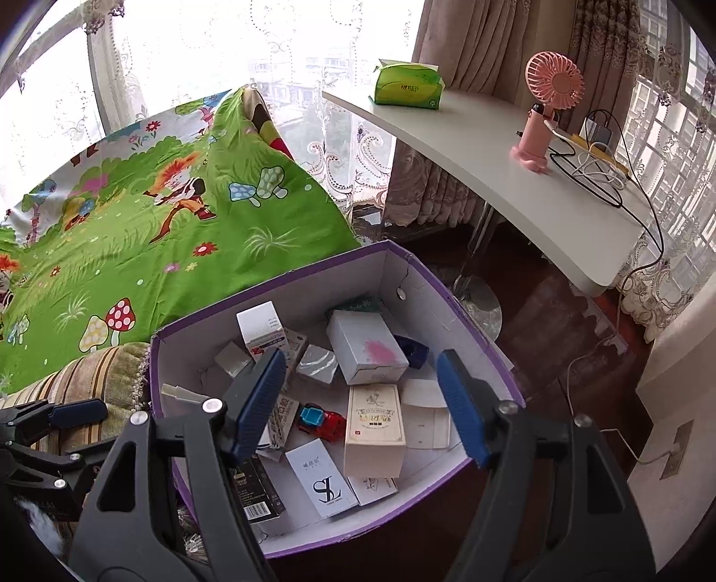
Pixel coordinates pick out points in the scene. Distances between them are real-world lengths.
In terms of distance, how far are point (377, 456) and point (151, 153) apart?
73.5 centimetres

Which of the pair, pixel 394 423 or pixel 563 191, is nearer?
pixel 394 423

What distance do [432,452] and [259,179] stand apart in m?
0.446

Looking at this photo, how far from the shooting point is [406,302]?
14.11 inches

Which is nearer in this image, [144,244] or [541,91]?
[541,91]

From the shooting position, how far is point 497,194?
10.29 inches

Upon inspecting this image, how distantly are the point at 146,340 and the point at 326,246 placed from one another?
0.798 feet

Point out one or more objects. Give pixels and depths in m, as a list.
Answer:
- tall white carton (262, 329): 0.244 m
- cream carton (374, 429): 0.216 m
- black barcoded carton (254, 493): 0.199 m

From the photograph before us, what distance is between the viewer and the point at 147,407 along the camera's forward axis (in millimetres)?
173

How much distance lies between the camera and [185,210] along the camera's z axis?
14.86 inches

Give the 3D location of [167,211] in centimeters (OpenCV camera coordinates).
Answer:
(-33.6, -11.6, 37.8)

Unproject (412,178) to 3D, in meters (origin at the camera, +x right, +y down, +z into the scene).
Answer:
(0.188, -0.370, 0.969)

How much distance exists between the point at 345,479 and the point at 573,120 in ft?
4.406

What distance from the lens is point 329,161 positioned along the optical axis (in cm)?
81.1

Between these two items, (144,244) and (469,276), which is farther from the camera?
(469,276)

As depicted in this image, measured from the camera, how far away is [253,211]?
0.338 metres

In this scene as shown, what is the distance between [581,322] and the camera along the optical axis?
107.7 cm

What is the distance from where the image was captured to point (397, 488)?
0.233 m
